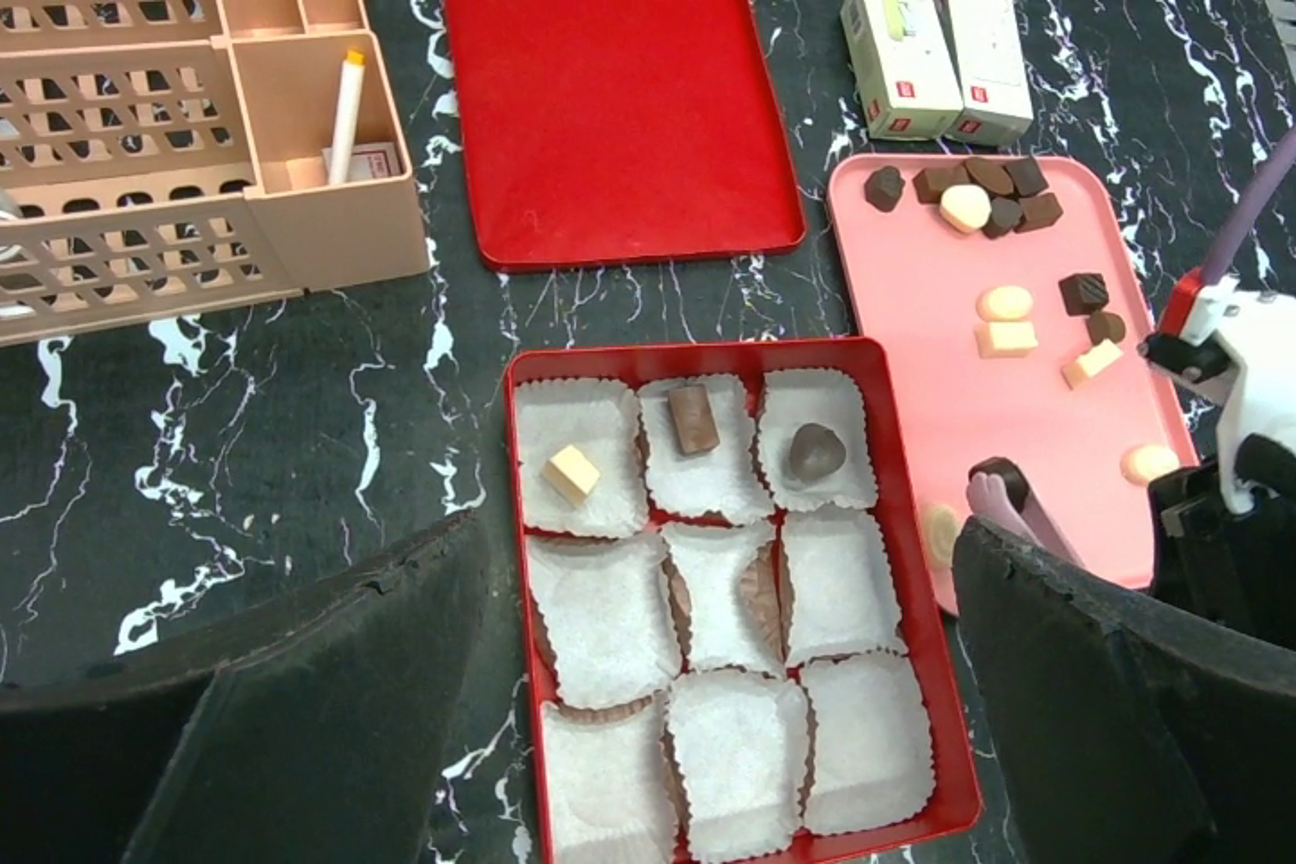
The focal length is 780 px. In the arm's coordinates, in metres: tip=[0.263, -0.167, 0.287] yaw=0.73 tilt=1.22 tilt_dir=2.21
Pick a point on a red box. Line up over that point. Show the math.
Red box: at (636, 364)
Going straight down, the gripper lands at: (591, 641)
Gap right in the image ≈ 0.011 m
Gap up in the image ≈ 0.137 m
Image right, in the arm's axes = (cos(yaw), sin(yaw)) = (cos(0.73), sin(0.73)) = (0.745, 0.667)
Image up, in the arm's axes = (-sin(yaw), cos(yaw)) = (-0.667, 0.745)
Move = gap right · image right + gap up · image up = 0.011 · (0.745, 0.667) + 0.137 · (-0.667, 0.745) = (-0.083, 0.109) m
Target = tip + move = (0.263, -0.167) + (-0.083, 0.109) = (0.180, -0.058) m
Distance to move = √((-0.083)² + 0.109²) = 0.137 m
Lined up already (within 0.02 m)? 0.137 ≥ 0.02, so no
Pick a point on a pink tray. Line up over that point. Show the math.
Pink tray: at (985, 409)
Going straight down, the gripper lands at: (591, 641)
Gap right in the image ≈ 0.238 m
Gap up in the image ≈ 0.149 m
Image right, in the arm's axes = (cos(yaw), sin(yaw)) = (cos(0.73), sin(0.73)) = (0.745, 0.667)
Image up, in the arm's axes = (-sin(yaw), cos(yaw)) = (-0.667, 0.745)
Move = gap right · image right + gap up · image up = 0.238 · (0.745, 0.667) + 0.149 · (-0.667, 0.745) = (0.078, 0.270) m
Target = tip + move = (0.263, -0.167) + (0.078, 0.270) = (0.341, 0.103) m
Distance to move = √(0.078² + 0.270²) = 0.281 m
Lined up already (within 0.02 m)? 0.281 ≥ 0.02, so no
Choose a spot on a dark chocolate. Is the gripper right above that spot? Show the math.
Dark chocolate: at (886, 184)
Going straight down, the gripper lands at: (591, 641)
Gap right in the image ≈ 0.170 m
Gap up in the image ≈ 0.293 m
Image right, in the arm's axes = (cos(yaw), sin(yaw)) = (cos(0.73), sin(0.73)) = (0.745, 0.667)
Image up, in the arm's axes = (-sin(yaw), cos(yaw)) = (-0.667, 0.745)
Move = gap right · image right + gap up · image up = 0.170 · (0.745, 0.667) + 0.293 · (-0.667, 0.745) = (-0.069, 0.332) m
Target = tip + move = (0.263, -0.167) + (-0.069, 0.332) = (0.194, 0.165) m
Distance to move = √((-0.069)² + 0.332²) = 0.339 m
Lined up (within 0.02 m)? 0.339 ≥ 0.02, so no
